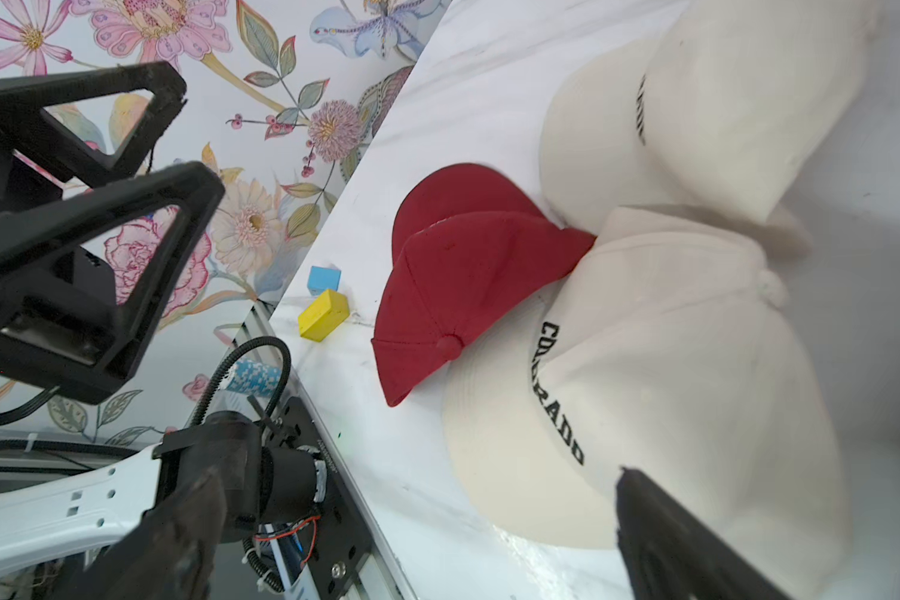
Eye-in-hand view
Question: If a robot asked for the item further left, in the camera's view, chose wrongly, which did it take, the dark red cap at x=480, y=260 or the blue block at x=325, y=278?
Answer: the dark red cap

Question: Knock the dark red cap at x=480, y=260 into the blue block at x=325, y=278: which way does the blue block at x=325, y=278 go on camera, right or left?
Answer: left

